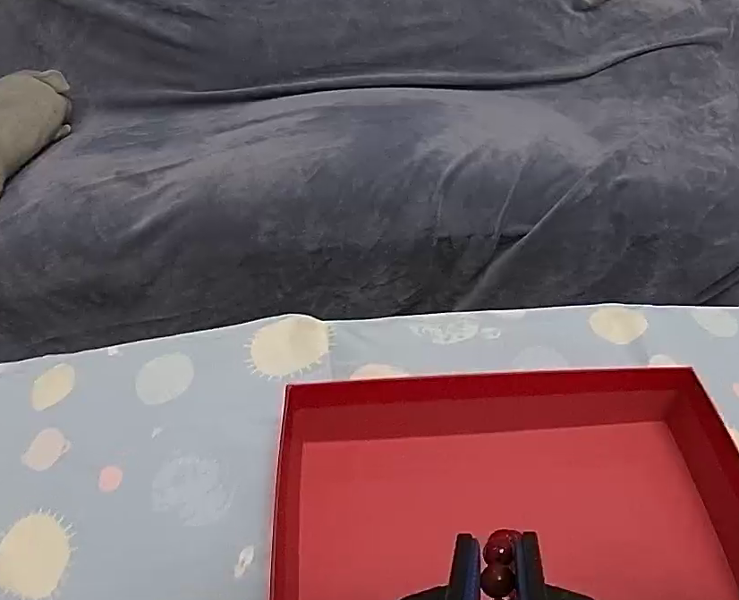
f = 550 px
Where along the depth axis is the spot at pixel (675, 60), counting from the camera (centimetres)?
100.5 cm
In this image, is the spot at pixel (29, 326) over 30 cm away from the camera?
Yes
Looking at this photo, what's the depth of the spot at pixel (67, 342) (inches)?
32.3 in
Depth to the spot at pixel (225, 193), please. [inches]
30.6 in
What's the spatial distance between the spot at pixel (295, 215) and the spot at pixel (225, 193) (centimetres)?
11.2 cm
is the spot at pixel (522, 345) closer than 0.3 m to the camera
No
